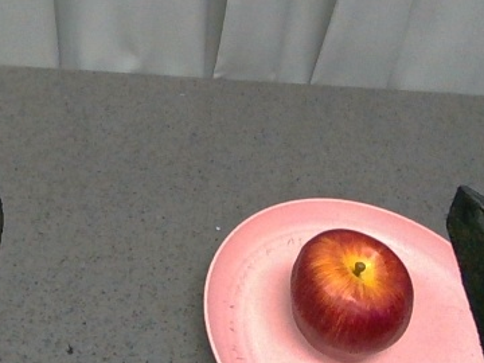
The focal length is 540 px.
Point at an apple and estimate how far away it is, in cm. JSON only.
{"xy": [352, 291], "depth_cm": 33.7}
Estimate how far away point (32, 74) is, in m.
0.675
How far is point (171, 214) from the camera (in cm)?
48.6
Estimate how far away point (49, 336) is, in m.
0.378
